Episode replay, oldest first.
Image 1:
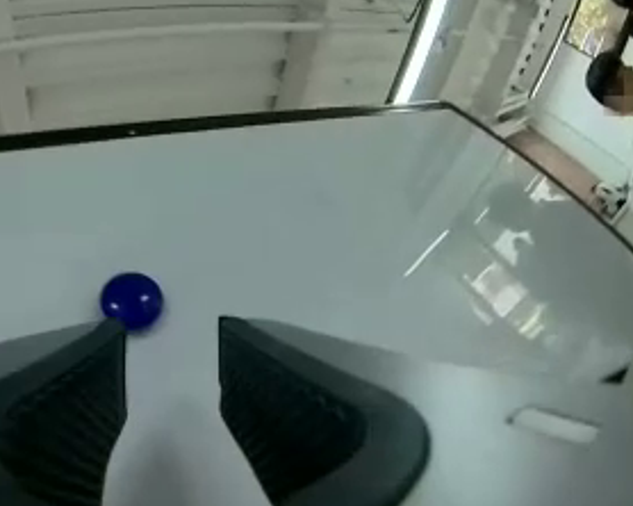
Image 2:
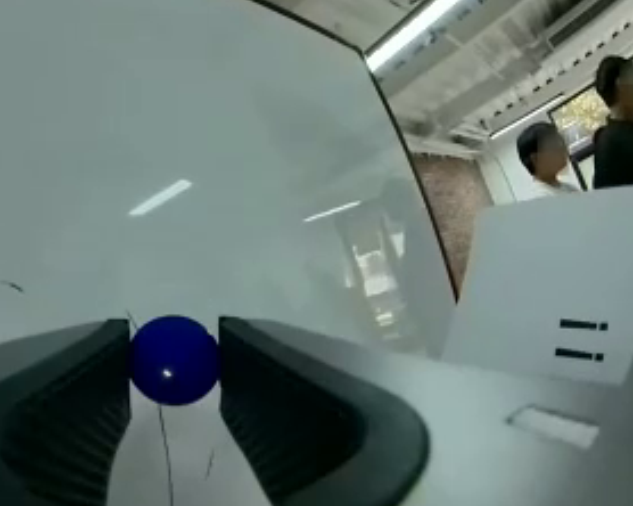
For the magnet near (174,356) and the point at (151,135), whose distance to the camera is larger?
the point at (151,135)
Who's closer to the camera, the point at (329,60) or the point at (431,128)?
the point at (329,60)
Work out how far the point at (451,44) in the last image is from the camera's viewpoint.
2.53 m
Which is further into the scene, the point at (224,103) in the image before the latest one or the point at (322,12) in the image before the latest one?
the point at (224,103) in the image before the latest one
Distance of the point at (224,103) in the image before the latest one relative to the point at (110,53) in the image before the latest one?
0.71 m
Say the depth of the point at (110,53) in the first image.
1.01 m
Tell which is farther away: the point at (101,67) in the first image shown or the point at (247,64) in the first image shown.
the point at (247,64) in the first image shown
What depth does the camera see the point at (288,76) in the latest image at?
0.45 m
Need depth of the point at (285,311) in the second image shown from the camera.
0.35 m
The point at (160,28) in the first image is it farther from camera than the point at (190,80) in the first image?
no
